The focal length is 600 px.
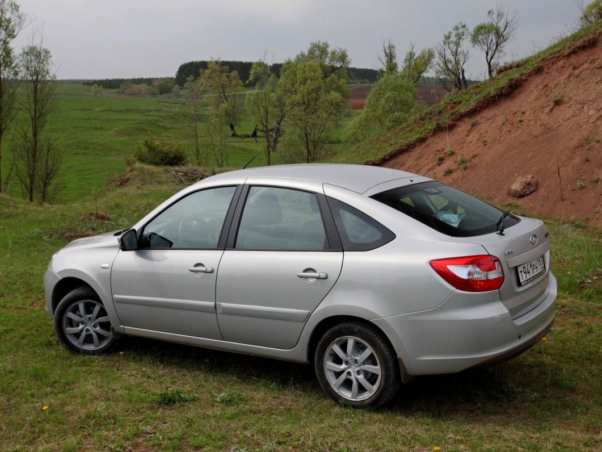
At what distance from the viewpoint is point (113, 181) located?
27.6 m

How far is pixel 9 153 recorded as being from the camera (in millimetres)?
63898

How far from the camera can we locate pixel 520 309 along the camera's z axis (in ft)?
12.7

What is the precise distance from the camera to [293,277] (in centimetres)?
413

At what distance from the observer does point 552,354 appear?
5.11m

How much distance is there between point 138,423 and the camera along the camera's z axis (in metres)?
3.89

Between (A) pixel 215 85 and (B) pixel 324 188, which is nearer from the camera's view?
(B) pixel 324 188

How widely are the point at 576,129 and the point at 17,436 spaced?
1509 centimetres

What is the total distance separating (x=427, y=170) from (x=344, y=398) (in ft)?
49.9

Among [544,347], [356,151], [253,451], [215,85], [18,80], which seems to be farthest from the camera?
[215,85]

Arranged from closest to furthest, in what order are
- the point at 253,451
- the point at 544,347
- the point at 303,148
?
the point at 253,451
the point at 544,347
the point at 303,148

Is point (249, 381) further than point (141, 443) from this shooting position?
Yes

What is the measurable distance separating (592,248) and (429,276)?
5673 mm

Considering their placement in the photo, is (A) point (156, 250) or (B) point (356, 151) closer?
(A) point (156, 250)

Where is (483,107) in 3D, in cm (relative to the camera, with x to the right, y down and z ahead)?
(597, -389, 1937)

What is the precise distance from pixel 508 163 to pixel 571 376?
12.3 metres

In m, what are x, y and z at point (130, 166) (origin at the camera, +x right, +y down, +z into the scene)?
(-7.97, -2.77, 28.00)

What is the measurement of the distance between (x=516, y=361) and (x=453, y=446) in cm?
180

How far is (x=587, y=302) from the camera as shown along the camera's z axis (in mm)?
6472

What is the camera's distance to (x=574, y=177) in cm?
1404

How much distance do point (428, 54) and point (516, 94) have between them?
47.6m

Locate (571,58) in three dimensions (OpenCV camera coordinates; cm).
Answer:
(807, -498, 1762)

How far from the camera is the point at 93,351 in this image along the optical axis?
541cm
